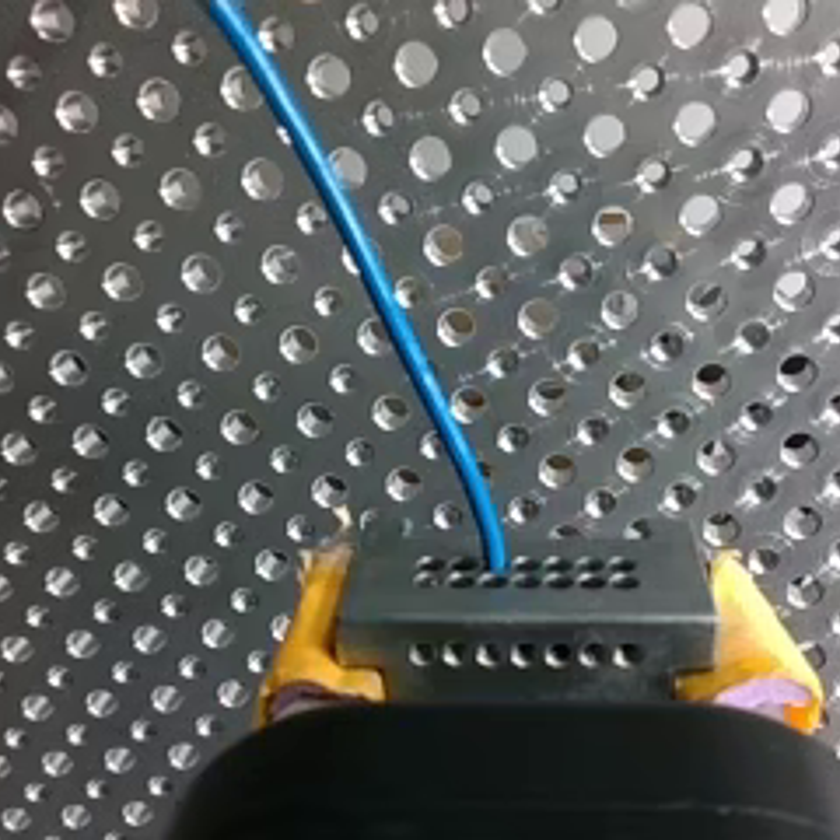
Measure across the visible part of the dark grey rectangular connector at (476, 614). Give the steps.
Physical size ≈ 4.1 cm
Edge pixels: (341, 614), (715, 614)
Size in pixels = 715 - 341 = 374 px
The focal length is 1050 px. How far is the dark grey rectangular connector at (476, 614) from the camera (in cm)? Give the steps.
Depth = focal length × physical size / size in pixels = 1050 × 4.1 / 374 = 11.5 cm
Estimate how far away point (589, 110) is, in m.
0.235
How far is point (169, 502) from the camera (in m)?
0.282
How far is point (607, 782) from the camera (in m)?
0.079
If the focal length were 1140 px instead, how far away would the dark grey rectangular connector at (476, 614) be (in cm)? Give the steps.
Depth = focal length × physical size / size in pixels = 1140 × 4.1 / 374 = 12.5 cm
